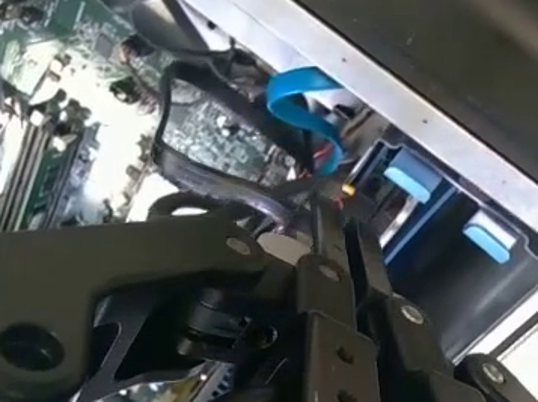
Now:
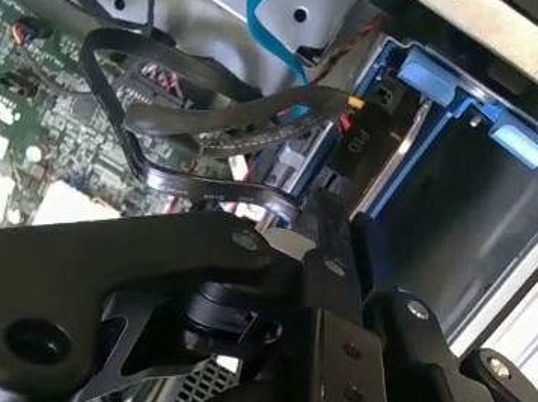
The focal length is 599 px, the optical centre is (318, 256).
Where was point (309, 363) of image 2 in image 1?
on the gripper
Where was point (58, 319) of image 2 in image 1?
on the gripper
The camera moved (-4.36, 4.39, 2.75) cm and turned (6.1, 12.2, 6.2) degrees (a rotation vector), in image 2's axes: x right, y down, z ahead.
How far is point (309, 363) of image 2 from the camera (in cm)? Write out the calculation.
In image 1: it moves with the camera, so can't triangulate
Depth ~ 8.8 cm
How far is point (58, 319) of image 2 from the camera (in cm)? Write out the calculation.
In image 1: it moves with the camera, so can't triangulate
Depth ~ 7.5 cm
